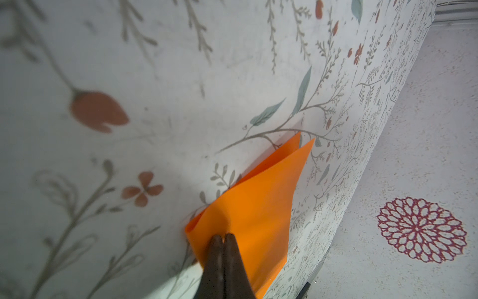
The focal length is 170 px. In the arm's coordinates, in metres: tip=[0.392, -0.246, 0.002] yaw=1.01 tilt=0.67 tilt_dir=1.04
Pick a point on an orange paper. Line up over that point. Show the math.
Orange paper: at (249, 213)
Going straight down, the gripper lands at: (218, 238)
Error right in the image ≈ 0.025 m
Error up in the image ≈ 0.004 m
Image right, in the arm's axes = (cos(yaw), sin(yaw)) = (cos(1.01), sin(1.01)) = (0.532, 0.847)
Image up, in the arm's axes = (-sin(yaw), cos(yaw)) = (-0.847, 0.532)
Move = error right · image right + error up · image up = 0.025 · (0.532, 0.847) + 0.004 · (-0.847, 0.532) = (0.010, 0.023) m
Target = tip + move = (0.392, -0.246) + (0.010, 0.023) = (0.402, -0.223) m
Length of the move = √(0.010² + 0.023²) = 0.025 m
Lined up before the move (within 0.02 m)? 0.025 ≥ 0.02, so no
